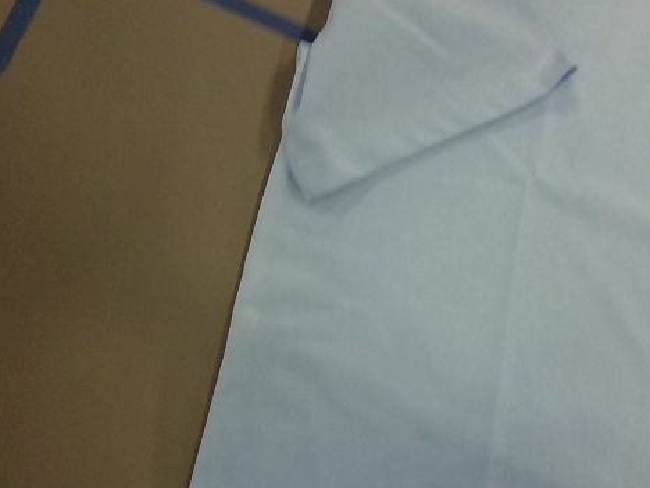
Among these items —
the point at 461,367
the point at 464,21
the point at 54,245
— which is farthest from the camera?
the point at 464,21

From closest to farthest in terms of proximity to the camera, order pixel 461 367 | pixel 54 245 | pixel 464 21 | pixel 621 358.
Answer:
pixel 54 245 < pixel 461 367 < pixel 621 358 < pixel 464 21

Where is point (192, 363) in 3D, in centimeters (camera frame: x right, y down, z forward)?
(-6.1, 5.5, 30.1)

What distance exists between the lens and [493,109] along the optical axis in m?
0.370

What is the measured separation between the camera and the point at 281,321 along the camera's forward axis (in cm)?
31.5

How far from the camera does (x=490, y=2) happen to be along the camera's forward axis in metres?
0.387

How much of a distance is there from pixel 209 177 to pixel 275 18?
97 millimetres

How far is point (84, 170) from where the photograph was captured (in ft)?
1.020

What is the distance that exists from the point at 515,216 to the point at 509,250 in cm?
2.1

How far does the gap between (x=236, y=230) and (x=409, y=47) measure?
0.146 metres

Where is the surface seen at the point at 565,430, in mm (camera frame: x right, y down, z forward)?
(128, 99, 335)

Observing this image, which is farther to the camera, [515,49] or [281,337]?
[515,49]

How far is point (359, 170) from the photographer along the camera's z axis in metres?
0.342

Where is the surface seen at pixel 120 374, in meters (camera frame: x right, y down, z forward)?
(-0.091, 0.058, 0.294)

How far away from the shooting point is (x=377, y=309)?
0.327m

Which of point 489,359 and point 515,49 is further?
point 515,49

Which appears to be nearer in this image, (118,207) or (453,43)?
(118,207)

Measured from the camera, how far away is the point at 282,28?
35.0 cm

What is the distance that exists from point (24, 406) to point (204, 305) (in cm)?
8.6

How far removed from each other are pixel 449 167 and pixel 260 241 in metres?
0.114

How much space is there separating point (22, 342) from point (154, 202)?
0.084 m

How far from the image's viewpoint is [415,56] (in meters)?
0.365

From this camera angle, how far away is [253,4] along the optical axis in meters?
0.350
